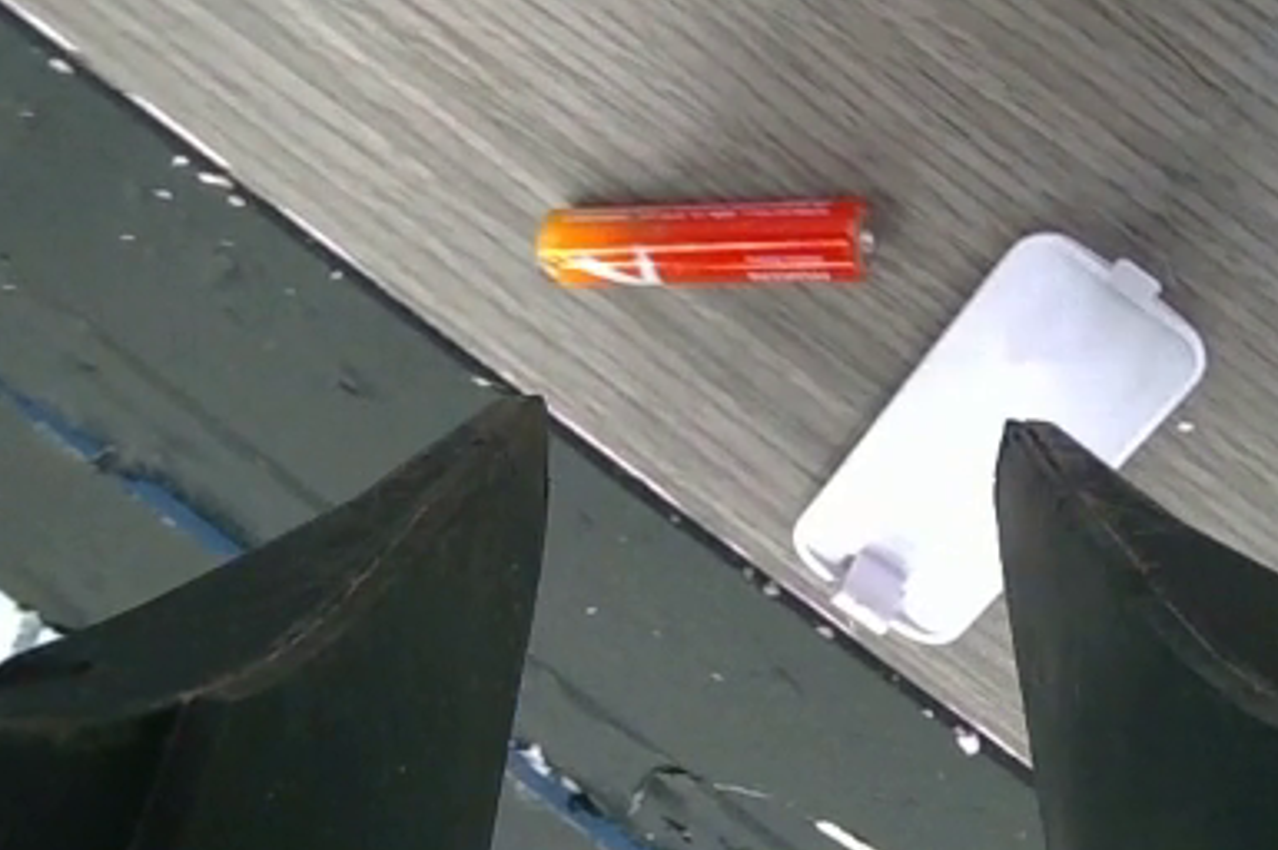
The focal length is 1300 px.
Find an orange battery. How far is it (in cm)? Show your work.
Location: (725, 240)
Edges: (538, 249), (870, 238)
Apparent span = √((870 − 538)² + (249 − 238)²) = 332 px
Real span ≈ 4.3 cm
Distance = focal length × real span ÷ apparent span = 1300 × 4.3 ÷ 332 = 16.8 cm
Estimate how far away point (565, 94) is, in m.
0.17
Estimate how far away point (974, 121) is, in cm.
15.6
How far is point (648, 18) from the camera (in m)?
0.16
